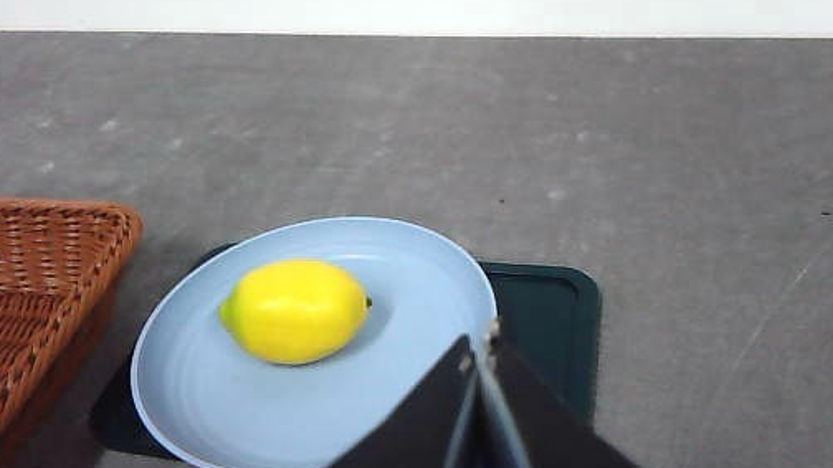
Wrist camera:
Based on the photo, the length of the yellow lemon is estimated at 0.078 metres.
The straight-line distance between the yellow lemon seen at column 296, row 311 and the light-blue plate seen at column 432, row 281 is 0.098 metres.
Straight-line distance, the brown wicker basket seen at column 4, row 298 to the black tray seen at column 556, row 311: 0.348 metres.
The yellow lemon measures 0.055 metres across.
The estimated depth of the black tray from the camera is 0.453 metres.
